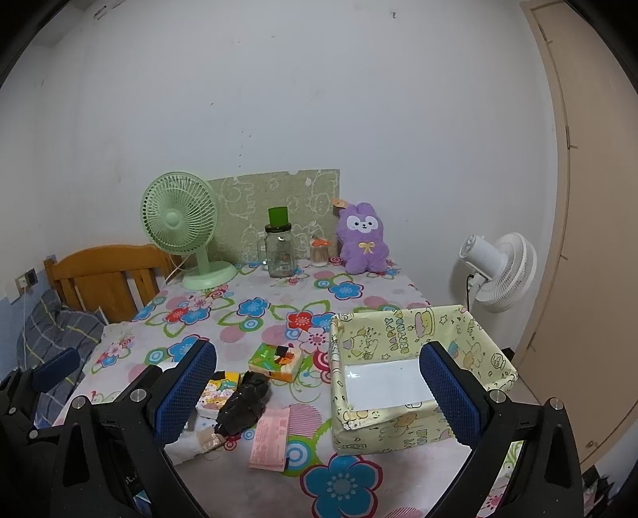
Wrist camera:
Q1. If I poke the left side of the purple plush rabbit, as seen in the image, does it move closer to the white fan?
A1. yes

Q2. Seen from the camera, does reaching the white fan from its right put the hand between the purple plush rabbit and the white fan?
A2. no

